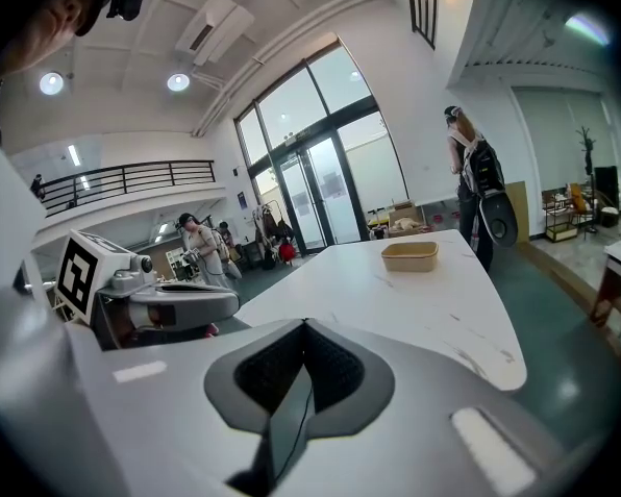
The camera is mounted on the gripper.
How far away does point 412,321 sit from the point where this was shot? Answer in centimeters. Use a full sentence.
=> The range from the camera to point 412,321 is 25.9 cm.
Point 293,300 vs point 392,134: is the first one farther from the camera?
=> No.
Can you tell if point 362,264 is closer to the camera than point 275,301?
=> No.
